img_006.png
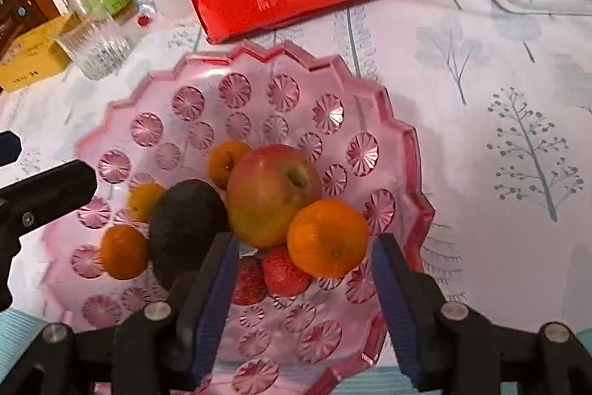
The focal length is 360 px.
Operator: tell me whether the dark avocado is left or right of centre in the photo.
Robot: left
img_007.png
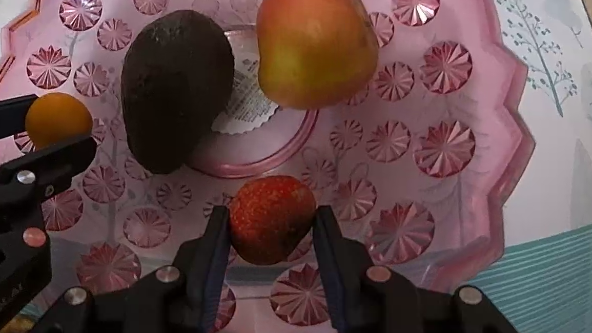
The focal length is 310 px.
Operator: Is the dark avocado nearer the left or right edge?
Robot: left
